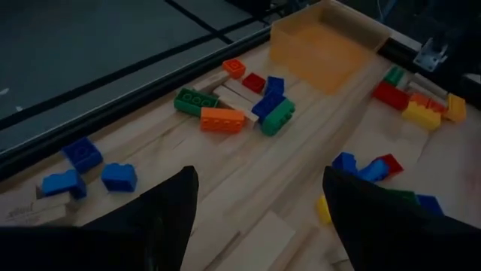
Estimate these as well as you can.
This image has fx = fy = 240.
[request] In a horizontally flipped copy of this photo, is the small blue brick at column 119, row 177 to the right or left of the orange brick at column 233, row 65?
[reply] right
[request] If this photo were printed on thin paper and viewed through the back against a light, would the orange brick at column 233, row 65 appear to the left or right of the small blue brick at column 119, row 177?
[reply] left
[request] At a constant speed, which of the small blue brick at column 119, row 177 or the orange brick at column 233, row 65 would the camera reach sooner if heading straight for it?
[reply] the small blue brick
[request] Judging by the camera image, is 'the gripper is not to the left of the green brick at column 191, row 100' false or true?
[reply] true
